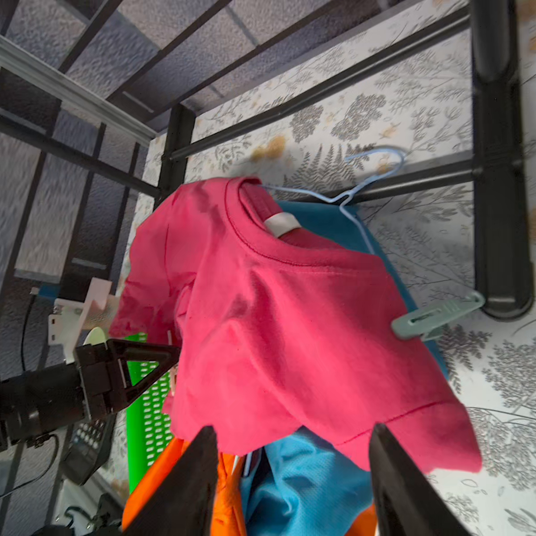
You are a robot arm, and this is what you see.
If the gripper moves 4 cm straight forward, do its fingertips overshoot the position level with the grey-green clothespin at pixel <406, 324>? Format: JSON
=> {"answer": false}
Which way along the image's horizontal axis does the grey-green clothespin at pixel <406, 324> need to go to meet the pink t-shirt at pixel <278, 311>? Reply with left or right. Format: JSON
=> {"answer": "left"}
